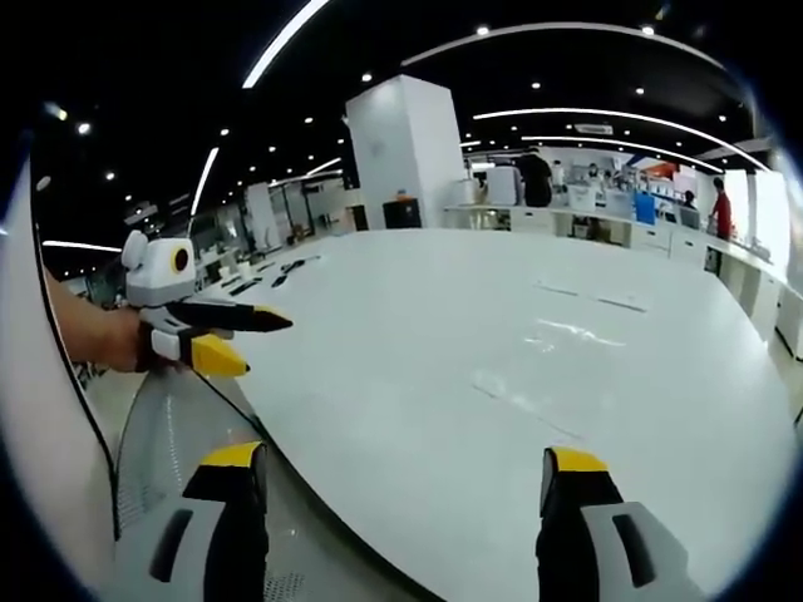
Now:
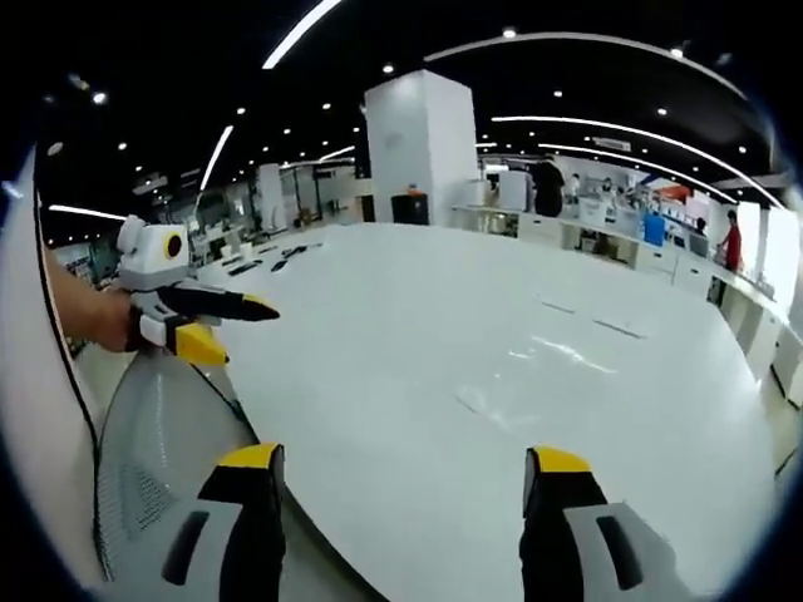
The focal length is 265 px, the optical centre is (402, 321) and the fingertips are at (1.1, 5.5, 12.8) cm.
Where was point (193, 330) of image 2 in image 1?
[209, 340]
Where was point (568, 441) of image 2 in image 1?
[588, 417]
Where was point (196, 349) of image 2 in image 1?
[213, 360]
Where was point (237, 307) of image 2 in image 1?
[249, 319]
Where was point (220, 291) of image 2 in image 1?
[230, 304]
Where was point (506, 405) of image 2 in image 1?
[524, 388]
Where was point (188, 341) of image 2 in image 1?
[205, 352]
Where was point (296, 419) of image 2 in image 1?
[317, 426]
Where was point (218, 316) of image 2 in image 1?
[231, 329]
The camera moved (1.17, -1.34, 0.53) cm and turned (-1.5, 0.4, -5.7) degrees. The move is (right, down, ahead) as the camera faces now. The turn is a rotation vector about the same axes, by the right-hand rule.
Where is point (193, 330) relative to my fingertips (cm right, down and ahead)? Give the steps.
Same point in image 1: (209, 340)
Lens distortion: too large to triangulate
Estimated depth ≈ 15.7 cm
Right of the camera ≈ -15.9 cm
Down from the camera ≈ 0.7 cm
Offset = (right, down, depth) − fingertips = (-15.9, 0.7, 15.7) − (1.1, 5.5, 12.8) = (-17.0, -4.8, 2.9) cm
Between the fingers? no
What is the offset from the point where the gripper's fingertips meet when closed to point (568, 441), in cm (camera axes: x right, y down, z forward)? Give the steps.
Same point in image 1: (588, 417)
Lens distortion: too large to triangulate
Estimated depth ≈ 23.1 cm
Right of the camera ≈ 18.6 cm
Down from the camera ≈ 13.5 cm
Offset = (right, down, depth) − fingertips = (18.6, 13.5, 23.1) − (1.1, 5.5, 12.8) = (17.5, 8.0, 10.3) cm
Between the fingers? no
